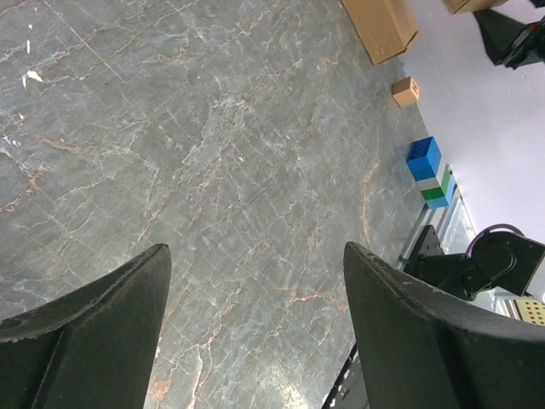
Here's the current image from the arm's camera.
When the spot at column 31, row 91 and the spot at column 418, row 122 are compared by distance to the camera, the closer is the spot at column 31, row 91.
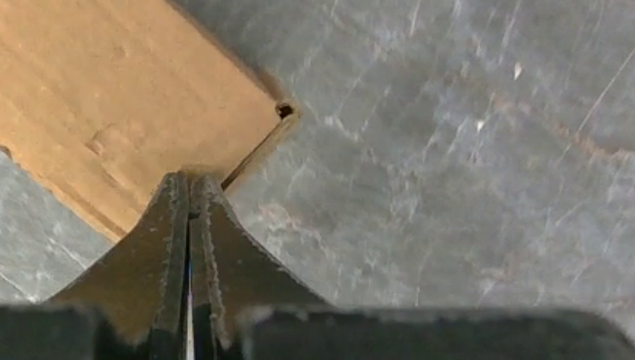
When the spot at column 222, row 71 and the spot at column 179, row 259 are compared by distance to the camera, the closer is the spot at column 179, row 259.
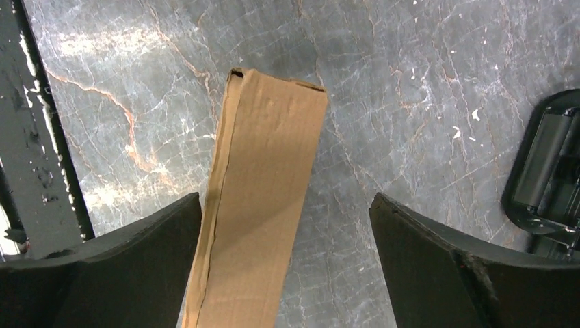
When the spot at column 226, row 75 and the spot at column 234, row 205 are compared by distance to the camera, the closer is the spot at column 234, row 205.
